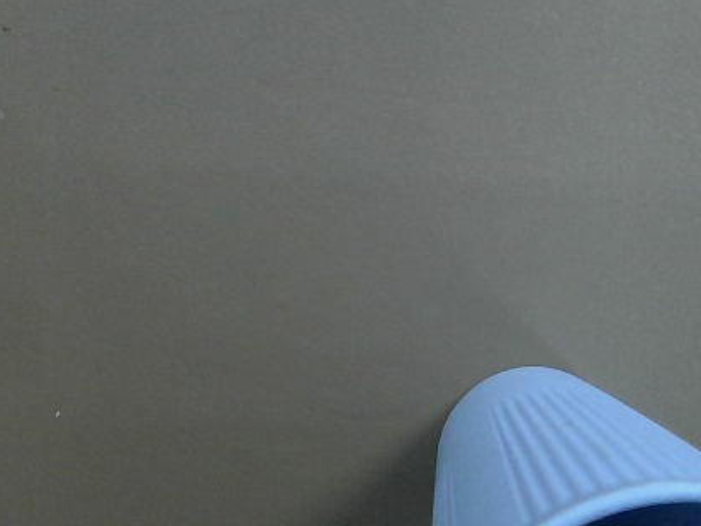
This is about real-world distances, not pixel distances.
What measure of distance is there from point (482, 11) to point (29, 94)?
127 millimetres

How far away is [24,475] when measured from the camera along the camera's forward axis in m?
0.239

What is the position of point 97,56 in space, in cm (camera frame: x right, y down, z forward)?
(-6.9, -5.7, 22.1)

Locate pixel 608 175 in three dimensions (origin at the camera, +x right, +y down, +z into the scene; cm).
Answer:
(7.5, -2.5, 22.5)

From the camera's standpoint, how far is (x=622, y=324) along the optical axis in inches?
9.12

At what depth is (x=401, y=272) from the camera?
229mm

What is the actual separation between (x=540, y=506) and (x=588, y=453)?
2.3 cm

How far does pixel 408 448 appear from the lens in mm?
237

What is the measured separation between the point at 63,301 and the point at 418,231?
0.103 metres

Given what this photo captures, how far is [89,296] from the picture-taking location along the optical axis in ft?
0.757

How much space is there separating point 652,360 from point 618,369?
0.42 inches

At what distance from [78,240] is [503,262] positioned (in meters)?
0.121

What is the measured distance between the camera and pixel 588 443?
0.175 meters

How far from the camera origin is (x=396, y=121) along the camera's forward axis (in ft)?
0.732

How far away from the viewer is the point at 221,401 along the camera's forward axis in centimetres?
23.5

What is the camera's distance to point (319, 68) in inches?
8.70

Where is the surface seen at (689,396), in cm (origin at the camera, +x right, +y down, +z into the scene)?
(10.3, 4.1, 23.5)

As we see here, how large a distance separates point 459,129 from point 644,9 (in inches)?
2.47
